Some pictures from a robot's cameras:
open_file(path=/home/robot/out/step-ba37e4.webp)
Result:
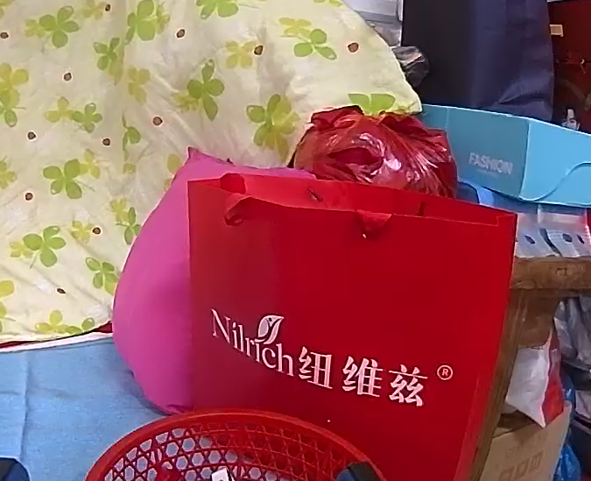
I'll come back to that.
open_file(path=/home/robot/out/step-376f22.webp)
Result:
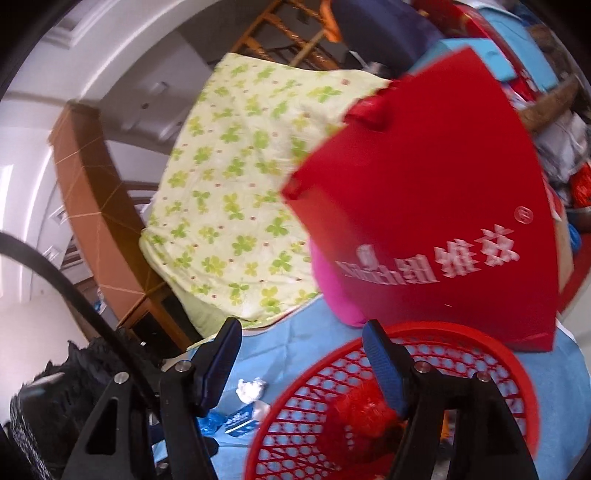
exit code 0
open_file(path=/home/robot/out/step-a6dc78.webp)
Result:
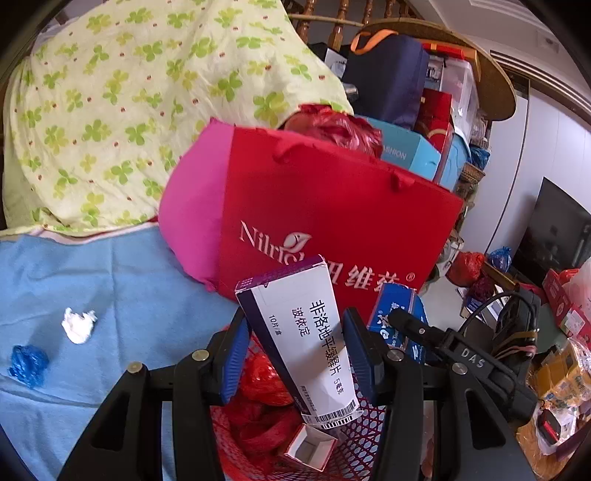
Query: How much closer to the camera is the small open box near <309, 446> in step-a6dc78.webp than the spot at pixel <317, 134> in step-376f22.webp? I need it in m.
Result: 0.384 metres
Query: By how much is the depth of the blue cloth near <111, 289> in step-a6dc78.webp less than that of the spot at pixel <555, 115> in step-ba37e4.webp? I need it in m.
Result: 0.472 metres
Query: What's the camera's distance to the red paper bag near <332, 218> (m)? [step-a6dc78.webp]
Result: ~0.265 metres
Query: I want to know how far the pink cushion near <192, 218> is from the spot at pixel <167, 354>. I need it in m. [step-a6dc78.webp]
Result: ~0.268 metres
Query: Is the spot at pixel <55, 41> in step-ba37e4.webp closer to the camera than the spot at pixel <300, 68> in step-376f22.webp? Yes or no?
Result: no
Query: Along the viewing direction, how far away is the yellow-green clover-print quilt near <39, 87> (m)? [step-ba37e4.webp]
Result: ~1.121 metres
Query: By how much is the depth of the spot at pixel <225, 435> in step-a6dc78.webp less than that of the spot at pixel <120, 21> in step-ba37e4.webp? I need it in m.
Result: 0.987 metres
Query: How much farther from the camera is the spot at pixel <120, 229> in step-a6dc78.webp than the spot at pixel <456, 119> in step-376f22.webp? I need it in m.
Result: 0.482 metres
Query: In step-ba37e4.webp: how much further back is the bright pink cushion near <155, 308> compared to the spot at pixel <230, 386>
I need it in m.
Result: ~0.128 metres
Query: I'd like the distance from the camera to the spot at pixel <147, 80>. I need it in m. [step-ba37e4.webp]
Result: ~0.989 metres
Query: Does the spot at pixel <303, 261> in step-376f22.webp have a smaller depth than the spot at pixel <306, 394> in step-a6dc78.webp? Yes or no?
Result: no
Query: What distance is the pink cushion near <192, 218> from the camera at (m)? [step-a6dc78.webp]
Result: ~0.429 metres
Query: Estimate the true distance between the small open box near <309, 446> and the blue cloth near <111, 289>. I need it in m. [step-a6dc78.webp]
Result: ~0.478 metres
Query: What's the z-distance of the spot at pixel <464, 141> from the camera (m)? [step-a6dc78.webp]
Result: ~0.679 metres
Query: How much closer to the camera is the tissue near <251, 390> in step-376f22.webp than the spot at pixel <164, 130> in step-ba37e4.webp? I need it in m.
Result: 0.563 metres
